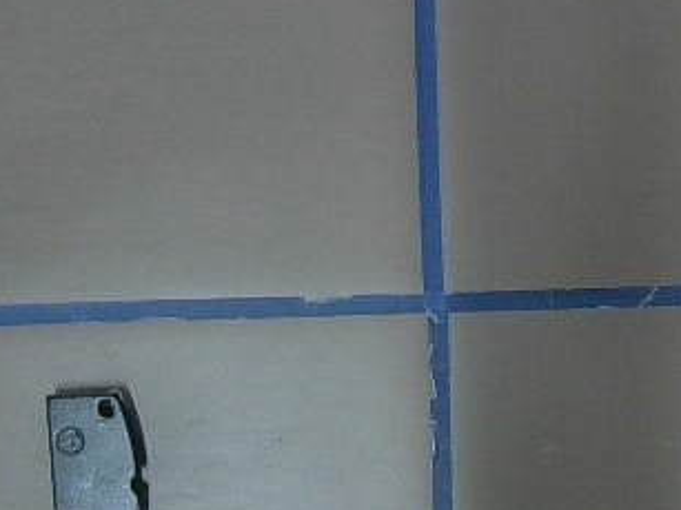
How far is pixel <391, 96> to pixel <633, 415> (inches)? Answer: 7.6 inches.
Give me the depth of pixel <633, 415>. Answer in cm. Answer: 48.8 centimetres.
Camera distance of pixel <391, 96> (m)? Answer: 0.494 metres.
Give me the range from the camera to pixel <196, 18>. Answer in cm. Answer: 50.1 centimetres.
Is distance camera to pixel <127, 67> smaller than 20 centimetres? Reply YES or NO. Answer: NO.
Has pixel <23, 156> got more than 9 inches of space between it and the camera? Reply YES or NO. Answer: YES.
